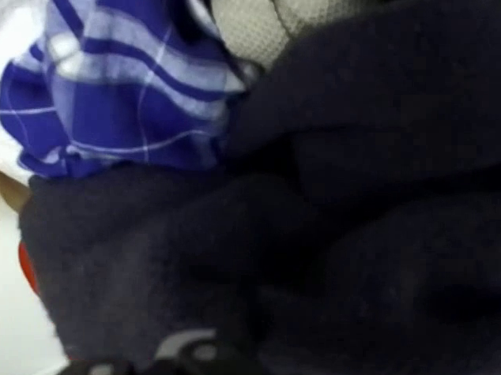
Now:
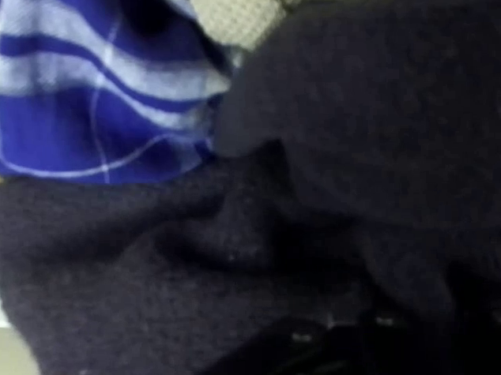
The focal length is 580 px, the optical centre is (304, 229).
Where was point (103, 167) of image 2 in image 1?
[144, 147]
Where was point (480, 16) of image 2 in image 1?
[412, 20]
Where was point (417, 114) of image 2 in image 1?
[375, 86]
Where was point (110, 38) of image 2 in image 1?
[164, 38]
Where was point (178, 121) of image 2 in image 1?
[205, 110]
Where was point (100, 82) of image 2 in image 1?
[149, 79]
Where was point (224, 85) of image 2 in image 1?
[239, 84]
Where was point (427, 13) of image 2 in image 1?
[379, 19]
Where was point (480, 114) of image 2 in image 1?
[416, 84]
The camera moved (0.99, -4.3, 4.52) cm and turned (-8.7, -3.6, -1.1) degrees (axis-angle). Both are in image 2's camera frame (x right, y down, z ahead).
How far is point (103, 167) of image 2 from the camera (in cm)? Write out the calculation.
Match in image 1: (144, 147)
Lens distortion: small
Without the rotation = (144, 147) rotated by (8.7, 3.6, 1.1) degrees = (180, 54)
Disparity in y = 54 − 167 = -113 px
Pixels from centre = 54 − 229 = -175 px
Depth = (focal length × move down − pixels from centre × move ahead) / disparity = (580 × (-4.3) − (-175) × 4.52) / (-113) = (-2494 − (-791)) / (-113) = -1703 / (-113) = 15.1 cm
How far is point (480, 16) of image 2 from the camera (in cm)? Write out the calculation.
Match in image 1: (412, 20)
Lens distortion: small
Without the rotation = (412, 20) rotated by (8.7, 3.6, 1.1) degrees = (465, -87)
Disparity in y = -87 − 16 = -103 px
Pixels from centre = -87 − 229 = -316 px
Depth = (focal length × move down − pixels from centre × move ahead) / disparity = (580 × (-4.3) − (-316) × 4.52) / (-103) = (-2494 − (-1428.32)) / (-103) = -1065.68 / (-103) = 10.3 cm
